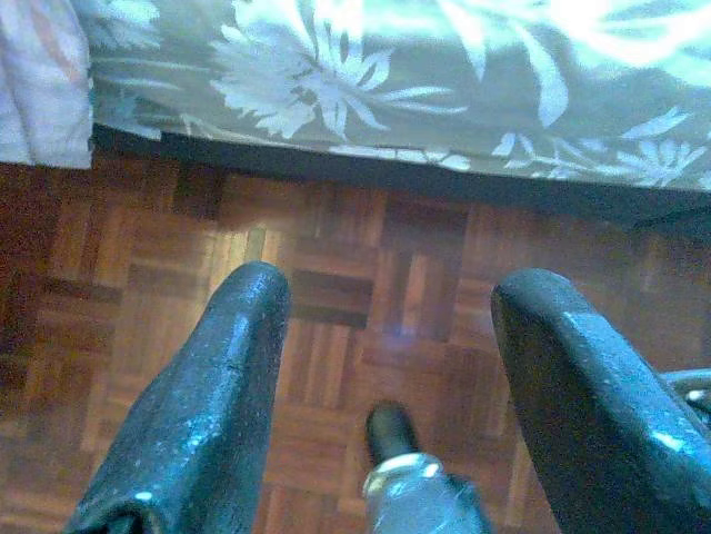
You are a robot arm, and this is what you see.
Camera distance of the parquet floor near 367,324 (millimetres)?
684
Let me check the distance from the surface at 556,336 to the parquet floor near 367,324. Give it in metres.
0.615
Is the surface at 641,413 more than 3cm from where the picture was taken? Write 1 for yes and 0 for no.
1
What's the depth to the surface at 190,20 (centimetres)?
32.0
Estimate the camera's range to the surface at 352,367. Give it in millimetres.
681
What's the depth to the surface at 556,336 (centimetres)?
7.4
